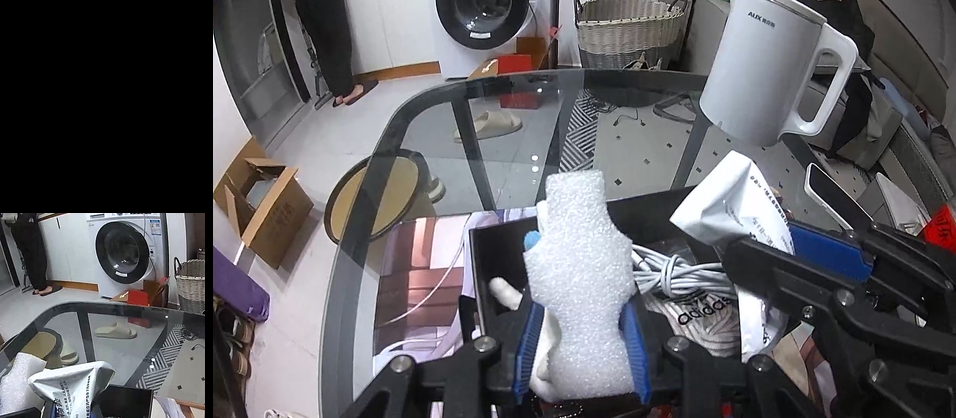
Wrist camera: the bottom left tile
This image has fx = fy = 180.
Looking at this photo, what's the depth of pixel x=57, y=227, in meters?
1.68 meters
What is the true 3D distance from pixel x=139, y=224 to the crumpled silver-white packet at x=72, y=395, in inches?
50 inches
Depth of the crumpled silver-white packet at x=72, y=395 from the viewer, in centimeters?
11 centimeters
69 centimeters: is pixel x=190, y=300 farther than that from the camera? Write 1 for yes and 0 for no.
1
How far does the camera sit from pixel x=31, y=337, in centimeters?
48 centimeters
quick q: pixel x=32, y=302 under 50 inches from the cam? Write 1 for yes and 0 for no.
0
